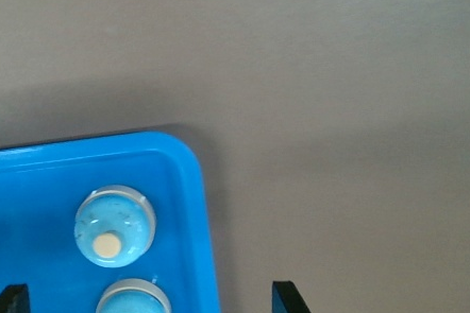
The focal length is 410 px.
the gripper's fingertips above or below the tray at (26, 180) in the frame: below
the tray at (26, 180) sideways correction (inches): left: 4
